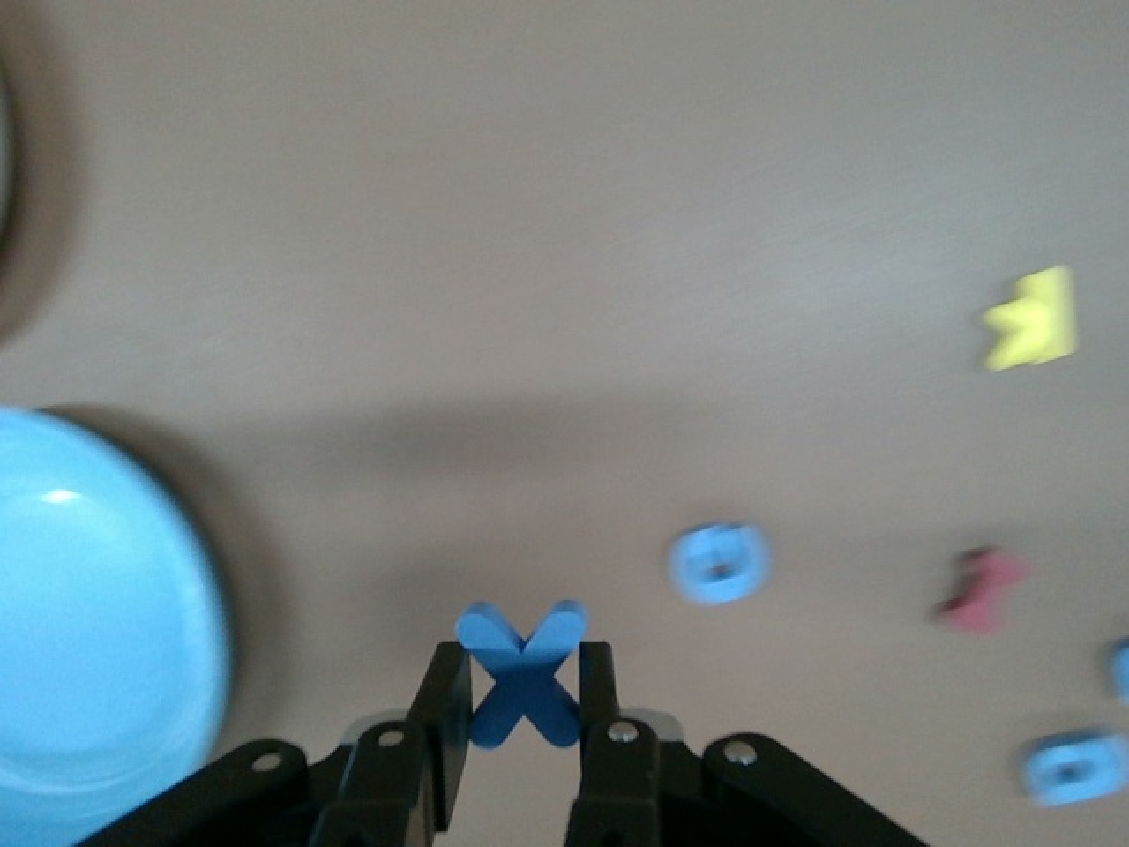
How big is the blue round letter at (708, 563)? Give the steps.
Actual size ≈ 4.2 cm
Endpoints: (667, 563), (770, 563)
Size in pixels = 770 - 667 = 103 px
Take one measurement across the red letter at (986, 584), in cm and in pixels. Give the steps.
Actual size ≈ 3.4 cm
Endpoints: (965, 628), (1003, 552)
Size in pixels = √((1003 - 965)² + (628 - 552)²) = 85 px
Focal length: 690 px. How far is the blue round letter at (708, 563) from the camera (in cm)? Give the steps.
Depth = focal length · actual size / size in pixels = 690 · 4.2 / 103 = 28.1 cm
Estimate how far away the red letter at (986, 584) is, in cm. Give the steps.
Depth = focal length · actual size / size in pixels = 690 · 3.4 / 85 = 27.6 cm
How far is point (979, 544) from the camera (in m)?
0.269
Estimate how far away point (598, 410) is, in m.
0.278
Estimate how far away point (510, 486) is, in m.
0.285
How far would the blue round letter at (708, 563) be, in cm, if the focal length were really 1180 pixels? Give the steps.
Depth = focal length · actual size / size in pixels = 1180 · 4.2 / 103 = 48.1 cm
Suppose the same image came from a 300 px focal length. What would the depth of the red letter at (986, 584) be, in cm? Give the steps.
Depth = focal length · actual size / size in pixels = 300 · 3.4 / 85 = 12.0 cm
